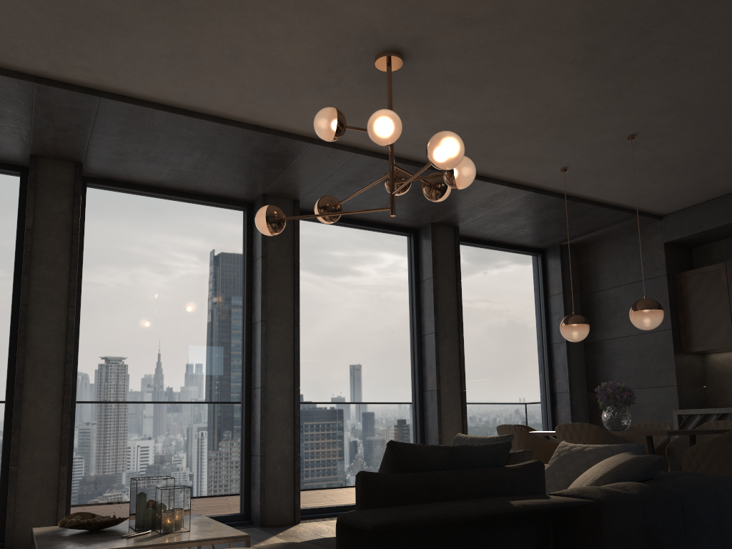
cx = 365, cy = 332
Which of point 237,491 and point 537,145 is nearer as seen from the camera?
point 537,145

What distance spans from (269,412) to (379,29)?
3.33 m

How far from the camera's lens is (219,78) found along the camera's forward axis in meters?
4.05

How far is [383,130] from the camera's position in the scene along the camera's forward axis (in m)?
3.33

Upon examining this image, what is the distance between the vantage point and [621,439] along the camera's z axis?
408 cm

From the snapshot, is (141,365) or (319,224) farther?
(319,224)

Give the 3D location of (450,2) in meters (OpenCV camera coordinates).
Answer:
(0.45, -1.75, 3.36)

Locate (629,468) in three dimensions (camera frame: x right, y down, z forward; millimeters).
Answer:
(1056, 546, 2532)

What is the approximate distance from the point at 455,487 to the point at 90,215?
4499 mm

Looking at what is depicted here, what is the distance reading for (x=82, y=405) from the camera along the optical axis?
5.17 metres

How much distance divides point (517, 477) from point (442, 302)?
15.1 feet

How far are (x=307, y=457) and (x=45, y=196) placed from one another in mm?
3193

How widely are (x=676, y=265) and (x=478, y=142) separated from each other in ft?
10.6

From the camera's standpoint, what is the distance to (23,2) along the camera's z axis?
3296 mm

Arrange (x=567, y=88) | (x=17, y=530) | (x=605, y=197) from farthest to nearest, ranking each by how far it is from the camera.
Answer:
(x=605, y=197) > (x=17, y=530) > (x=567, y=88)

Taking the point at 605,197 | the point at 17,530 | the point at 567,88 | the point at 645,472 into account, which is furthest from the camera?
the point at 605,197

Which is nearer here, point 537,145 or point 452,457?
point 452,457

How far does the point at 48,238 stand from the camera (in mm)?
4972

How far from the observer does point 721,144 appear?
5132 millimetres

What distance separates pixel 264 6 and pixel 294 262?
2831 mm

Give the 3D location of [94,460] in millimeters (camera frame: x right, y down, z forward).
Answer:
(-2219, 1041, 5150)

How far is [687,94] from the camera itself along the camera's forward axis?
171 inches

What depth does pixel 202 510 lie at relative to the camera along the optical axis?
551 cm
